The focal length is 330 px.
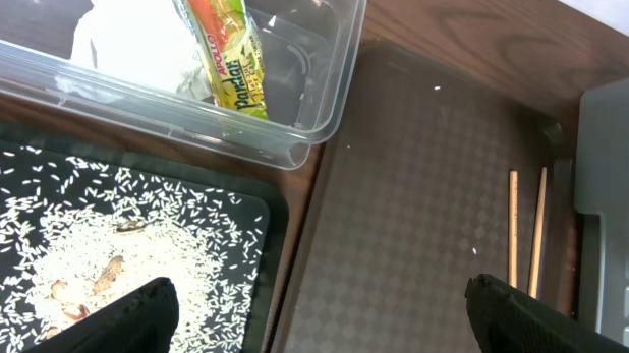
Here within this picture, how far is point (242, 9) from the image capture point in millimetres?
263

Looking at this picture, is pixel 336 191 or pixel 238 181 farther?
pixel 336 191

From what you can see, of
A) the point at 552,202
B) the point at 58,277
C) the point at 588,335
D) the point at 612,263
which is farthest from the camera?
the point at 552,202

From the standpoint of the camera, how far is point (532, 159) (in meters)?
0.386

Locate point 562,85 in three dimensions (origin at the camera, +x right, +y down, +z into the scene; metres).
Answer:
(0.323, -0.118, 0.420)

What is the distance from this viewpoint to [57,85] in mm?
250

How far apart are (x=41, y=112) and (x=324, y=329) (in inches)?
11.63

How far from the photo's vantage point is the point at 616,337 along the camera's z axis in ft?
1.056

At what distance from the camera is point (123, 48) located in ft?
0.898

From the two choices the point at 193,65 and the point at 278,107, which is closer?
the point at 193,65

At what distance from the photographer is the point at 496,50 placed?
398mm

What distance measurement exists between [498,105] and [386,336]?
28.7 cm

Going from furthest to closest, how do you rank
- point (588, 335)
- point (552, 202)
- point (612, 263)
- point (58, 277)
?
point (552, 202)
point (612, 263)
point (58, 277)
point (588, 335)

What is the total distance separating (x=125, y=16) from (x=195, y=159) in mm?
128

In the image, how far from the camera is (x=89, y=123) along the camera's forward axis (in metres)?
0.270

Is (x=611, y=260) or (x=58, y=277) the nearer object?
(x=58, y=277)

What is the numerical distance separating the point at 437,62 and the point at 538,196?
19.8cm

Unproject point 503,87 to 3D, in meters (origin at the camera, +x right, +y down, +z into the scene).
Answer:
(0.228, -0.107, 0.392)

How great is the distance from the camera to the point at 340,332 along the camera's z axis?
0.301 metres

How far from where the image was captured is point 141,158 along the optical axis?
0.276 m

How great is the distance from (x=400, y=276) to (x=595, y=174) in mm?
275

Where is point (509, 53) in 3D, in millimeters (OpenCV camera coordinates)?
(242, -153, 403)

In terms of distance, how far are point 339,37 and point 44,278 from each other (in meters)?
0.287
